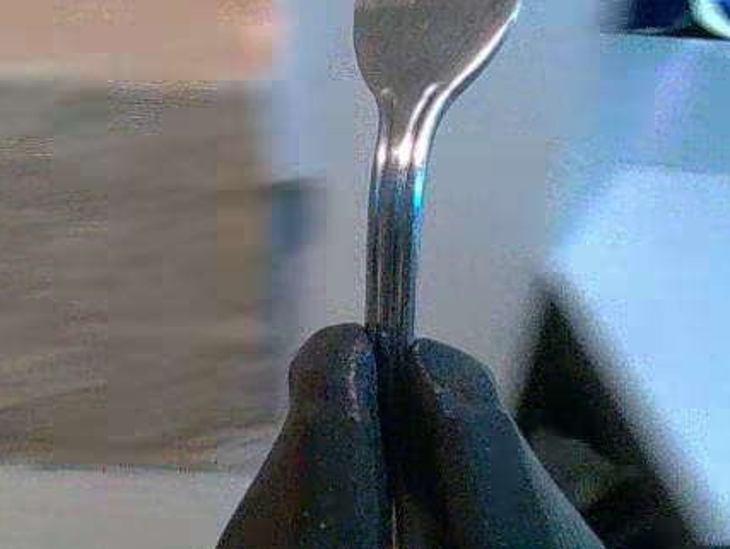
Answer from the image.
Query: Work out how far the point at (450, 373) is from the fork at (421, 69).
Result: about 5.2 cm
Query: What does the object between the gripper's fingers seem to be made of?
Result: Shiny metal
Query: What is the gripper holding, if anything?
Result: The gripper is holding a piece of cutlery by its handle.
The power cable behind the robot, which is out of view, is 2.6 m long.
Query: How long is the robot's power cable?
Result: The power cable is 2.6 m long.
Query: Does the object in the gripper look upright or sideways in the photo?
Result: It looks upright in the photo.
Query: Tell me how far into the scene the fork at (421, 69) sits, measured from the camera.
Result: about 11.2 cm
